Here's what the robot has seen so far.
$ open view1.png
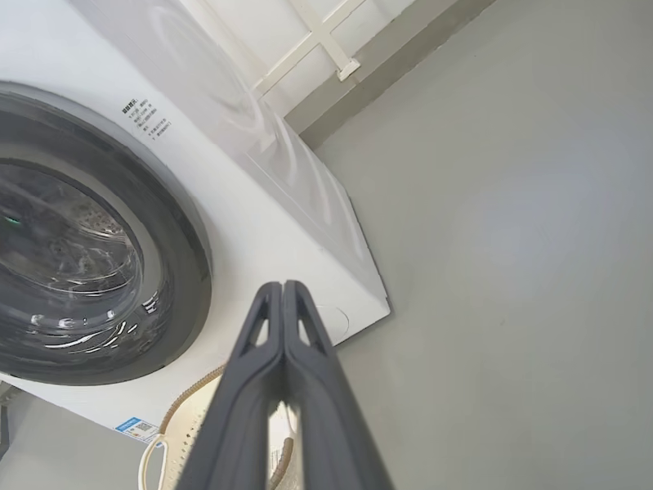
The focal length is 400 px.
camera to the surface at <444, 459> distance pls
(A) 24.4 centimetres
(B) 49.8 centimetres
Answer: B
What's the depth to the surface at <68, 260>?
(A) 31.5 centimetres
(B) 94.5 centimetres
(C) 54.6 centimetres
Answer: C
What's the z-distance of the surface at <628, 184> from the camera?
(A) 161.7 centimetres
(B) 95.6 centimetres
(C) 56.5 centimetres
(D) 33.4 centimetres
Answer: C
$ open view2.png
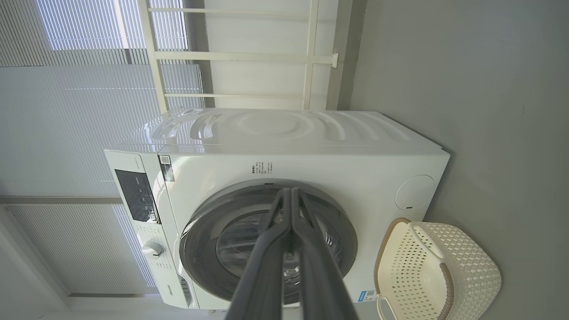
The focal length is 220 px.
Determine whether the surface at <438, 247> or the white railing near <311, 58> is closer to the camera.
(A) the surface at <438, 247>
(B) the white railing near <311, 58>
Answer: A
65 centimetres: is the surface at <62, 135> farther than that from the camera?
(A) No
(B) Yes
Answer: B
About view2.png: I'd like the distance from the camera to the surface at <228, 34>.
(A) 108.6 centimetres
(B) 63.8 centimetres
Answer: A
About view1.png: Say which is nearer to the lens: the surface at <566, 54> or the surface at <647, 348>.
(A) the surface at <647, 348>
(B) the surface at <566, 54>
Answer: A
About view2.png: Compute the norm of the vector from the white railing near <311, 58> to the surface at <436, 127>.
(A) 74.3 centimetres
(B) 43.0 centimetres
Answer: A
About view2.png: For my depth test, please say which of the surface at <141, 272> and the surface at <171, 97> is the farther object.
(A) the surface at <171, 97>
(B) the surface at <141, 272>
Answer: B
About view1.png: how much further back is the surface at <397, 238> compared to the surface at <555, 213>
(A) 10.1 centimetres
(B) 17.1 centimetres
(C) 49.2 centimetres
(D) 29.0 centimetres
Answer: B
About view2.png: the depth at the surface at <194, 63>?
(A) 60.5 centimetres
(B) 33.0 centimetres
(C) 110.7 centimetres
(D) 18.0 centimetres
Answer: C
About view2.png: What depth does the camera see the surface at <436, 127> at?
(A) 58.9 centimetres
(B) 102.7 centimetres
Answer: A
